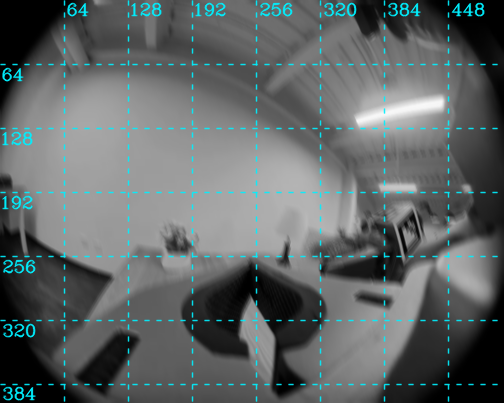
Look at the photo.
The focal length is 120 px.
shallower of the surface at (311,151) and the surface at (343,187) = surface at (311,151)
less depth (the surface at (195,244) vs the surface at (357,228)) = surface at (195,244)
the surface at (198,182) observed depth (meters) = 1.00
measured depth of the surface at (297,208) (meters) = 1.57
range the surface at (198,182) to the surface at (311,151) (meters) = 1.67
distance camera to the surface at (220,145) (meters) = 1.06
